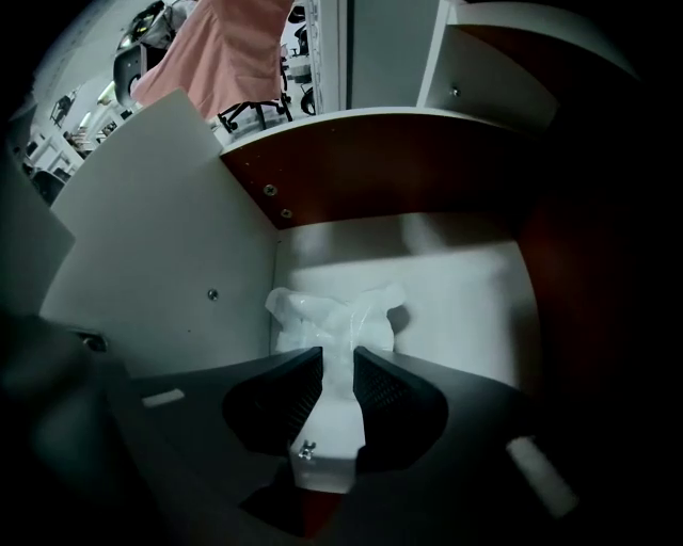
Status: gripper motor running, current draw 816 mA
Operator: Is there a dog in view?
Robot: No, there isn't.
Operator: How far away from the viewer does the spot at pixel 459,300 sit, in centimetres?
Robot: 10.3
Operator: What depth does the camera see the surface at 453,267 at, in centimetres?
Robot: 11.2
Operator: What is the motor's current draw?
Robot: The motor's current draw is 816 mA.
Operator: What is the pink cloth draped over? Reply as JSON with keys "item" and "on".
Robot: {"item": "pink cloth", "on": "chair"}
Operator: Find the real distance, not the image one, between the surface at 453,267 and the spot at pixel 459,300. In centimetres, please.
Robot: 2.6
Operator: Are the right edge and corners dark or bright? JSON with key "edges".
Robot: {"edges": "dark"}
